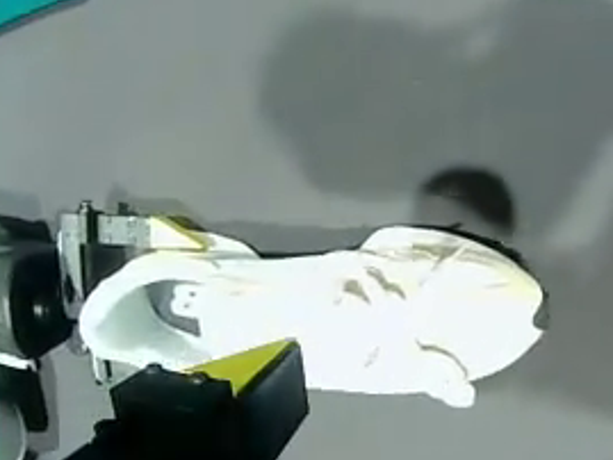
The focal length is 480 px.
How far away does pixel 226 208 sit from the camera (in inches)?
14.32

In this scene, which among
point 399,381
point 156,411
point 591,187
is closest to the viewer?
point 156,411

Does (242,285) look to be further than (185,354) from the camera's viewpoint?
No

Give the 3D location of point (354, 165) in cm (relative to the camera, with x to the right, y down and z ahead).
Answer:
(3.3, -4.5, 33.4)

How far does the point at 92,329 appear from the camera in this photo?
0.274 meters

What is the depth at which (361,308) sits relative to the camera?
26.0cm

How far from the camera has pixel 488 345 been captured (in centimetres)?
26.5

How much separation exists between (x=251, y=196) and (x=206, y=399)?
0.282 m

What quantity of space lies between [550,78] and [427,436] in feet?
0.937

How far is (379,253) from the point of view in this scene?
0.961 feet

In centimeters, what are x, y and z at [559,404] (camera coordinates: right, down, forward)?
(18.2, 14.0, 31.6)

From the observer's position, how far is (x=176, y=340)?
33.8 cm

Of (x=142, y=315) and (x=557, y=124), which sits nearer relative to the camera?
(x=557, y=124)

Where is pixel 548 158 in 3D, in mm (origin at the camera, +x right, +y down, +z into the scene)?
(163, -48, 297)

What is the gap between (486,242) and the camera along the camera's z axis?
0.316 meters

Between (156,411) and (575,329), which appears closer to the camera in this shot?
(156,411)

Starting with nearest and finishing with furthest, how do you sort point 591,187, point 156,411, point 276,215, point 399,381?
1. point 156,411
2. point 399,381
3. point 591,187
4. point 276,215

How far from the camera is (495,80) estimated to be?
0.300 meters

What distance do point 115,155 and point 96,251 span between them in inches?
3.50

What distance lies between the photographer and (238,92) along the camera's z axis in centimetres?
35.1

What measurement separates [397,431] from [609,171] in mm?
255

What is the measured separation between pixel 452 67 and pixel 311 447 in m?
0.315

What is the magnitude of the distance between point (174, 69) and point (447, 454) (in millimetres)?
369
